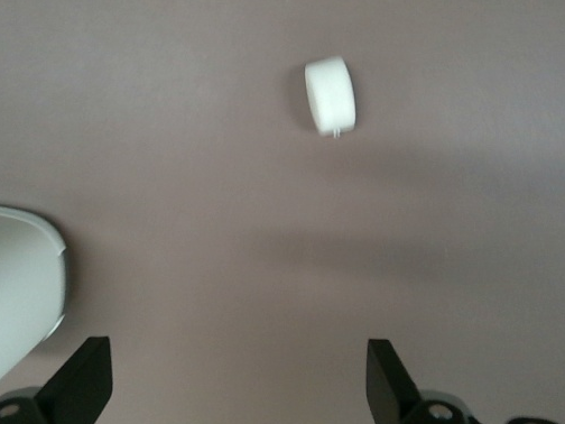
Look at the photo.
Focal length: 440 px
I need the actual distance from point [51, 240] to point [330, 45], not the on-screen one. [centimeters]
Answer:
31.9 cm
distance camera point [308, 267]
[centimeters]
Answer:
43.8 cm
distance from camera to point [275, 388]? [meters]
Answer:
0.465 m
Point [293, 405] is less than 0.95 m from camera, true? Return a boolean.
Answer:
True
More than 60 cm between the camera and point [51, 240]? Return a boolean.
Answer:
False
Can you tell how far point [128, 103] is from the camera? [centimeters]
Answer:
39.8 cm
